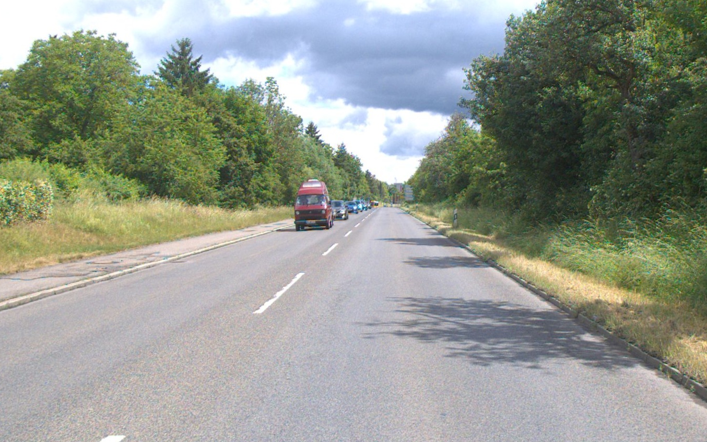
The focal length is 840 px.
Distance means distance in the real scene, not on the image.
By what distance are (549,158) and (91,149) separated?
41803mm

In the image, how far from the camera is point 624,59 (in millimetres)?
20192

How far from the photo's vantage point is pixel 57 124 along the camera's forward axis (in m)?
65.7

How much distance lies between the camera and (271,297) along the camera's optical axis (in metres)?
13.1

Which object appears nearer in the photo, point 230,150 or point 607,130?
point 607,130

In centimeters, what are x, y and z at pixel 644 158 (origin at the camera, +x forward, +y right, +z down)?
(2159, 760, -156)

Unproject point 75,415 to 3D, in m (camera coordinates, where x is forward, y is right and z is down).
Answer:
(6.15, -1.96, 1.31)

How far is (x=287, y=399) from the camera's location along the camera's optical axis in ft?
21.9

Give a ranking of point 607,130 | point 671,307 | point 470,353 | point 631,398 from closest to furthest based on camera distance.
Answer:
point 631,398 < point 470,353 < point 671,307 < point 607,130

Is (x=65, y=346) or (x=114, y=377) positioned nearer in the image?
(x=114, y=377)

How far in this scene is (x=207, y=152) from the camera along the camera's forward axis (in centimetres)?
5738

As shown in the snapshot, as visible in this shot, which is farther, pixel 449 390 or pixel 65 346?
pixel 65 346

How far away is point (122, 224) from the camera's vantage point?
35338 mm

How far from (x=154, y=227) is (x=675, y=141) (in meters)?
26.1

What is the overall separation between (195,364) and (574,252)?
12.8 m

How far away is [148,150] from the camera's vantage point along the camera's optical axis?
52212mm

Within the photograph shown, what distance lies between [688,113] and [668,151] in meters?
2.12

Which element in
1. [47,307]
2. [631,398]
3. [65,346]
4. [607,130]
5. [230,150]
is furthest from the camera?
[230,150]

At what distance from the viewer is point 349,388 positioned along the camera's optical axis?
688 cm

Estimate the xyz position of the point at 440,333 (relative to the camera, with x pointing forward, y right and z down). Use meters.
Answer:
(9.65, 1.00, 1.23)

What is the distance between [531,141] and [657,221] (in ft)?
31.5

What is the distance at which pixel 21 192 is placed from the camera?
2826 centimetres

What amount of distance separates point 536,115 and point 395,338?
2272 cm
